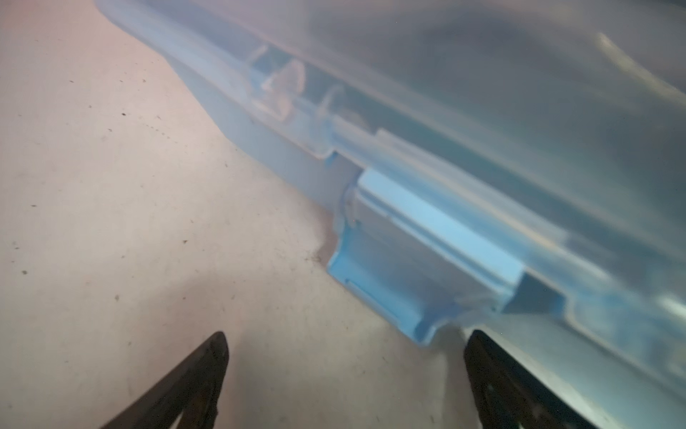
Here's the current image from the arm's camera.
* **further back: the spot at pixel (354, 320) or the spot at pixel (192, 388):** The spot at pixel (354, 320).
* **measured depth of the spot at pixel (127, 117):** 14.9 cm.
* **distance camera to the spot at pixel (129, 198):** 12.9 cm.
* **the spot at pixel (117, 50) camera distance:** 17.2 cm.
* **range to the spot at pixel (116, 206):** 12.8 cm.
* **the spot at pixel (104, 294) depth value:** 11.2 cm.
